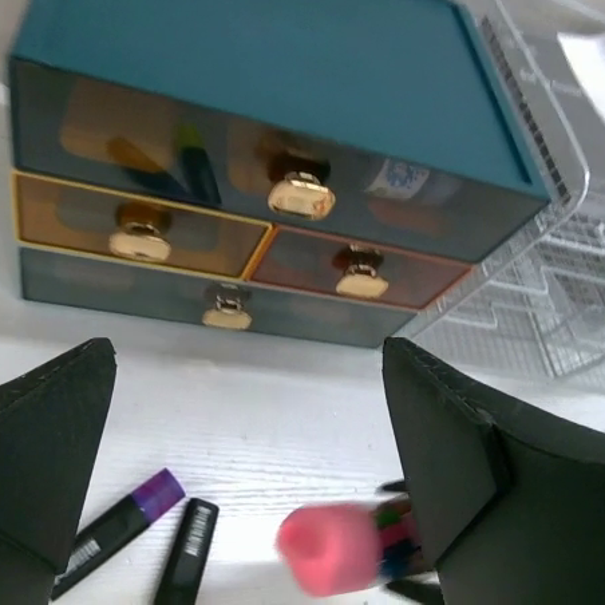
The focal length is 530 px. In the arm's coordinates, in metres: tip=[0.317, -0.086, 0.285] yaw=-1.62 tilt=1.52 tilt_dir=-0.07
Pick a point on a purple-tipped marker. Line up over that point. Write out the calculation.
Purple-tipped marker: at (121, 525)
Going straight down, the gripper lands at: (125, 530)
Offset right in the image ~ -0.003 m
Offset up in the image ~ 0.004 m
Image right, in the arm's axes = (cos(yaw), sin(yaw)) = (cos(-1.62), sin(-1.62)) = (-0.049, -0.999)
Image up, in the arm's axes = (-sin(yaw), cos(yaw)) = (0.999, -0.049)
Move = offset right * image right + offset up * image up = -0.003 * (-0.049, -0.999) + 0.004 * (0.999, -0.049) = (0.004, 0.003) m
Goal = tip + move = (0.317, -0.086) + (0.004, 0.003) = (0.321, -0.083) m
Length of the move = sqrt(0.004**2 + 0.003**2) = 0.005 m
Lined up already (within 0.02 m)? 0.005 < 0.02, so yes
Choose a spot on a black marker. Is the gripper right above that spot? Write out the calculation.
Black marker: at (184, 552)
Going straight down, the gripper lands at: (125, 530)
Offset right in the image ~ 0.042 m
Offset up in the image ~ -0.010 m
Image right, in the arm's axes = (cos(yaw), sin(yaw)) = (cos(-1.62), sin(-1.62)) = (-0.049, -0.999)
Image up, in the arm's axes = (-sin(yaw), cos(yaw)) = (0.999, -0.049)
Move = offset right * image right + offset up * image up = 0.042 * (-0.049, -0.999) + (-0.010) * (0.999, -0.049) = (-0.012, -0.041) m
Goal = tip + move = (0.317, -0.086) + (-0.012, -0.041) = (0.305, -0.127) m
Length of the move = sqrt((-0.012)**2 + (-0.041)**2) = 0.043 m
Lined up (within 0.02 m)? 0.043 >= 0.02, so no
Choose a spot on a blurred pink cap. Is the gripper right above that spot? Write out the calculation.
Blurred pink cap: at (331, 560)
Going straight down, the gripper lands at: (125, 530)
Offset right in the image ~ 0.081 m
Offset up in the image ~ -0.034 m
Image right, in the arm's axes = (cos(yaw), sin(yaw)) = (cos(-1.62), sin(-1.62)) = (-0.049, -0.999)
Image up, in the arm's axes = (-sin(yaw), cos(yaw)) = (0.999, -0.049)
Move = offset right * image right + offset up * image up = 0.081 * (-0.049, -0.999) + (-0.034) * (0.999, -0.049) = (-0.038, -0.079) m
Goal = tip + move = (0.317, -0.086) + (-0.038, -0.079) = (0.279, -0.165) m
Length of the move = sqrt((-0.038)**2 + (-0.079)**2) = 0.088 m
Lined up (within 0.02 m)? 0.088 >= 0.02, so no
